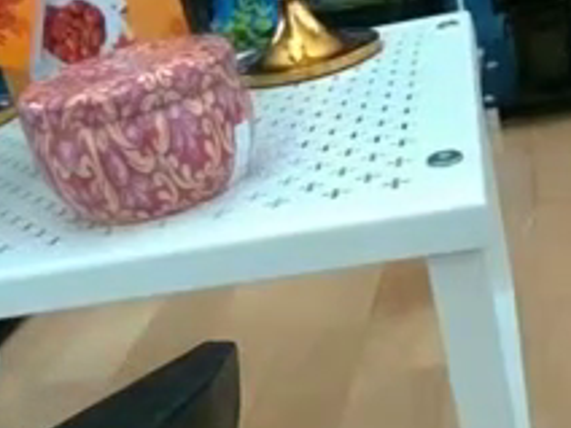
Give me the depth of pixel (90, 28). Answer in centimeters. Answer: 28.8
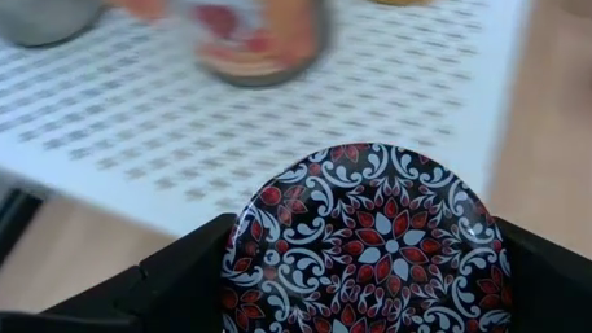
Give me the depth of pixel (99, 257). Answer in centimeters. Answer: 35.3
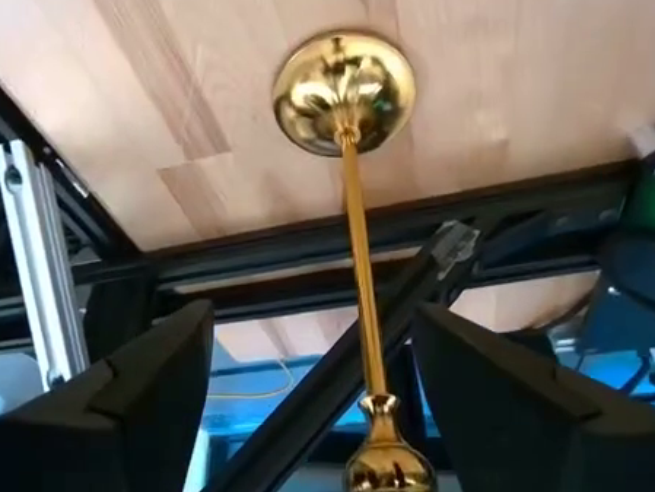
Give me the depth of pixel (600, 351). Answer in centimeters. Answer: 37.1
